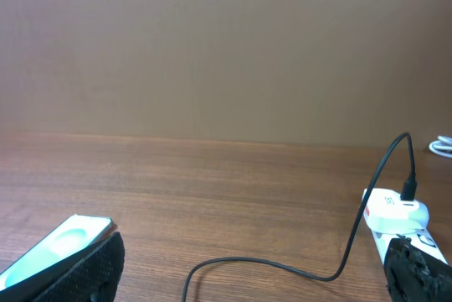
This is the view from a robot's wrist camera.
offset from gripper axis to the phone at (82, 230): 23 cm left, 18 cm down
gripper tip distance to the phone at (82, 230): 36 cm
